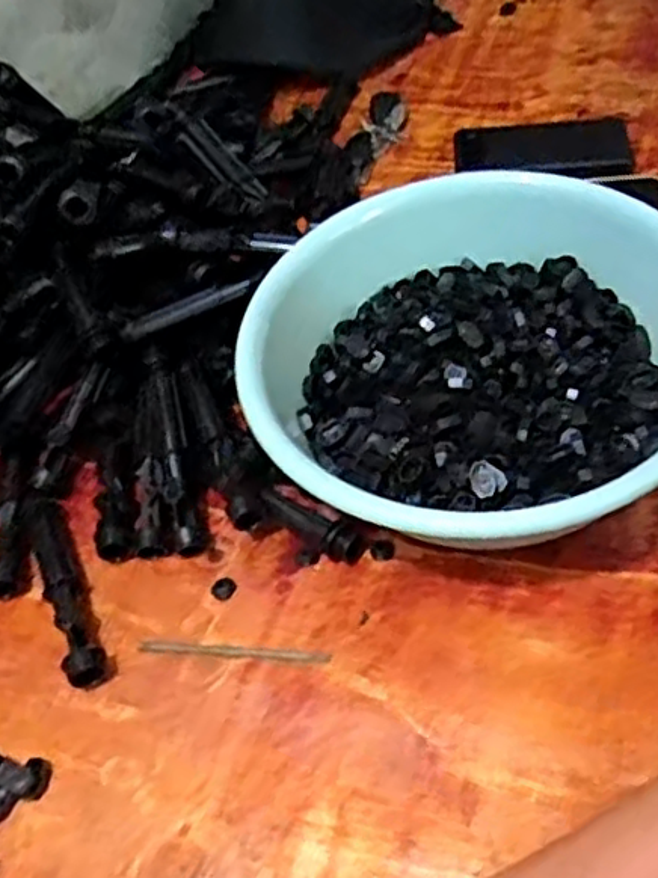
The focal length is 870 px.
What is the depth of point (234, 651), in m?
0.515
